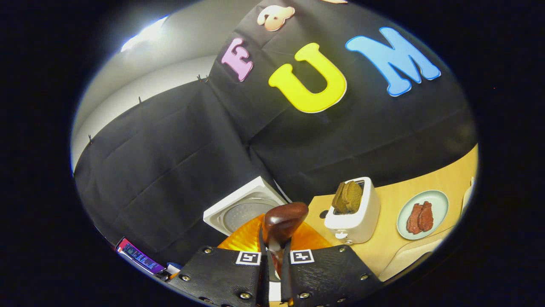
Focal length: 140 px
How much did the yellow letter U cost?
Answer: The photo can't show that.
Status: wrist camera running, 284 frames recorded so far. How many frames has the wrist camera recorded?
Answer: 284 frames.
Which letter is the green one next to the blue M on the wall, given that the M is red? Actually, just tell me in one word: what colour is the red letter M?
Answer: Blue.
Is the spot at (228, 172) farther from the camera than the white toaster at (353, 211), or is it the other way around?
Answer: spot at (228, 172)
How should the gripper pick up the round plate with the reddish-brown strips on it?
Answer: Grip it gently by the rim and keep it level so the strips don't slide off.
